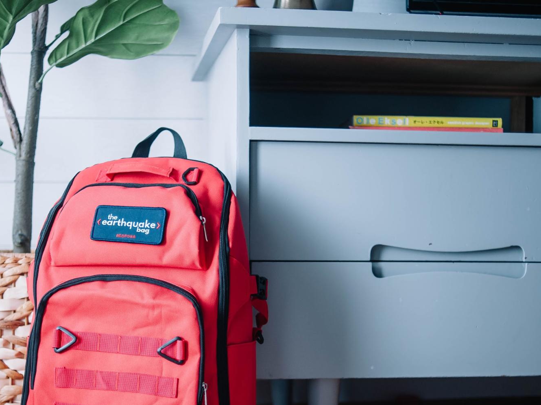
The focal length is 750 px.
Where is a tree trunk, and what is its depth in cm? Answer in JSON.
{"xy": [29, 136], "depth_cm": 121.8}
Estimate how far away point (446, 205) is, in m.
1.160
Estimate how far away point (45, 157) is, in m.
1.453
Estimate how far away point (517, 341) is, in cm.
117.4
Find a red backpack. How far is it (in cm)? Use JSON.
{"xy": [142, 335], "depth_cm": 102.1}
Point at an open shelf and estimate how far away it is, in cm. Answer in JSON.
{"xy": [418, 74], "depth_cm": 135.5}
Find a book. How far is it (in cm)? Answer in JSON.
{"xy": [424, 121], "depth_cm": 120.4}
